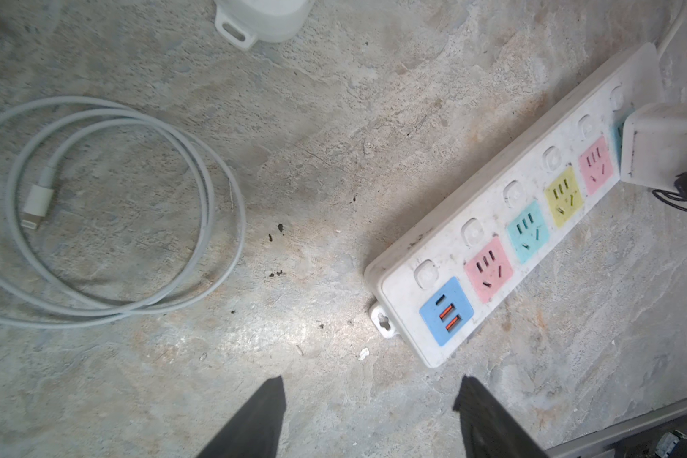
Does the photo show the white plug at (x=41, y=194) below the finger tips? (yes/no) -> No.
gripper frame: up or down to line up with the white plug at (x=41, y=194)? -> To aim directly at the white plug at (x=41, y=194), the end effector must shift, in its own frame, up.
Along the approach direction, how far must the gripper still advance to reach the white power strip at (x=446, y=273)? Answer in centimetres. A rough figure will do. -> To be level with the white power strip at (x=446, y=273), the gripper must still advance 9 cm.
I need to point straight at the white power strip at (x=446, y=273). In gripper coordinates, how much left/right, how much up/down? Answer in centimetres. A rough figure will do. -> In gripper coordinates, pointing the fingers straight at the white power strip at (x=446, y=273) calls for a shift of 5 cm right and 2 cm down.
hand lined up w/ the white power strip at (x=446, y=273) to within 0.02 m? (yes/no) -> no
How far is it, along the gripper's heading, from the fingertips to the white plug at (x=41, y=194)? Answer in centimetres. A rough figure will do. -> The gripper's remaining advance to be level with the white plug at (x=41, y=194) is 5 cm.
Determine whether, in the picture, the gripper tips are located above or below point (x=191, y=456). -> The gripper tips appear above point (x=191, y=456) in the picture.
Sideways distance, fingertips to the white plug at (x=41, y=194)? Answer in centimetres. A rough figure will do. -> The side-to-side move that centers the gripper on the white plug at (x=41, y=194) is 15 cm left.
